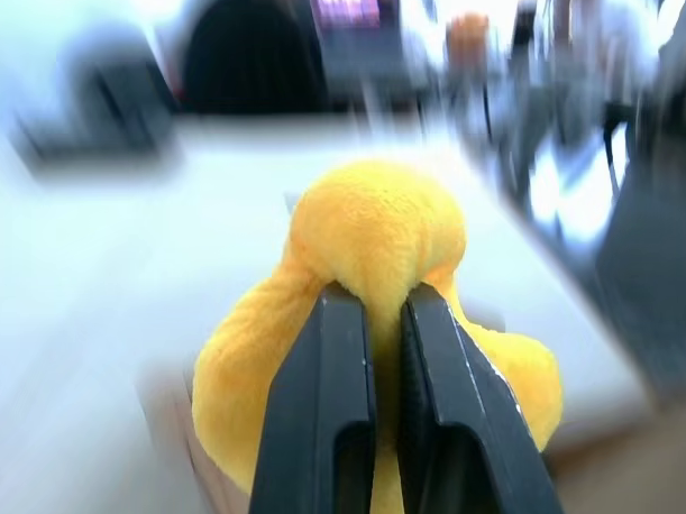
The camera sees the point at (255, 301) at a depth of 10.7 cm.
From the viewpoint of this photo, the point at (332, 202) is 9.3 cm away.
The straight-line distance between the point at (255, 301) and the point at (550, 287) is 32.8 cm.
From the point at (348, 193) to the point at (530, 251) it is 37.0 cm.
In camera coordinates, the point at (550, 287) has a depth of 37.0 cm.
